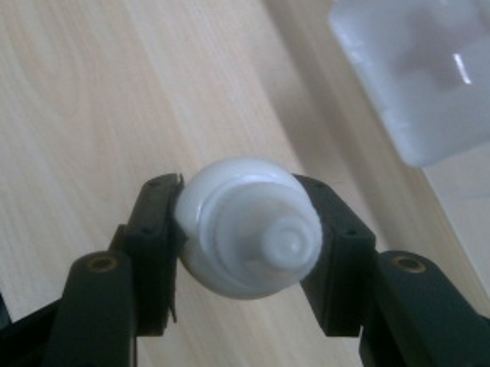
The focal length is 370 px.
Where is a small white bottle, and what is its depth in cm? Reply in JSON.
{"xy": [245, 212], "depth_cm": 7.0}
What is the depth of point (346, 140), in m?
0.186
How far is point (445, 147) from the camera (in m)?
0.123
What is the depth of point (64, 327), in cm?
5.4
